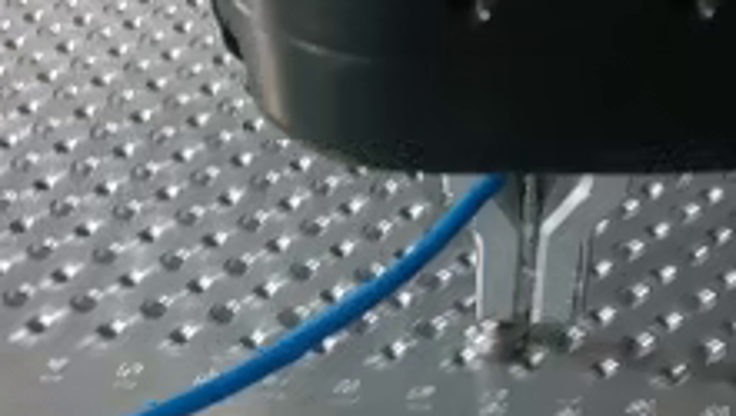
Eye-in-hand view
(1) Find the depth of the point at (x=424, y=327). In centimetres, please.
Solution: 29.4 centimetres
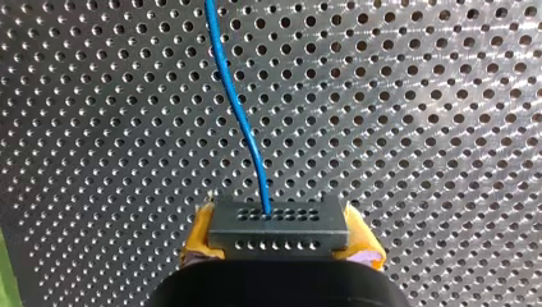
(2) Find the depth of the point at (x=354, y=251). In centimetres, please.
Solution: 11.3 centimetres
